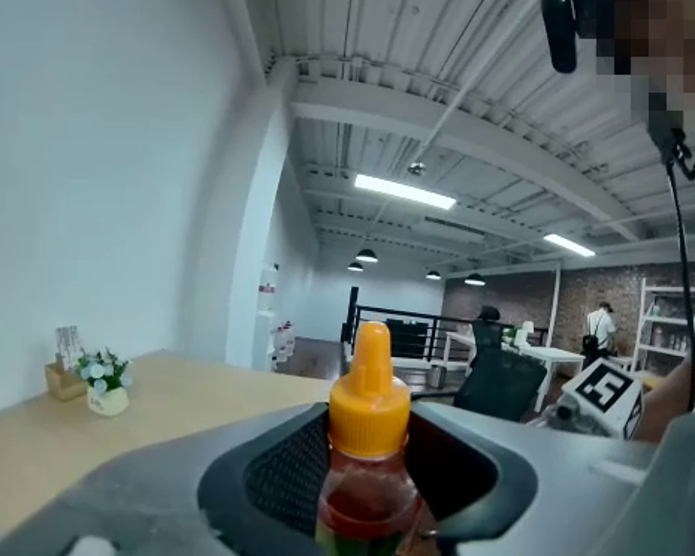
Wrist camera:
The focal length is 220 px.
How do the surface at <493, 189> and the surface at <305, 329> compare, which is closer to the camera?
The surface at <493, 189>.

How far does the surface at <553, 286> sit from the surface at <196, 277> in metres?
5.85 m.

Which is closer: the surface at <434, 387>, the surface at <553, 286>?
The surface at <434, 387>.

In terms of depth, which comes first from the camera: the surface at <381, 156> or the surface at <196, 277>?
The surface at <196, 277>.

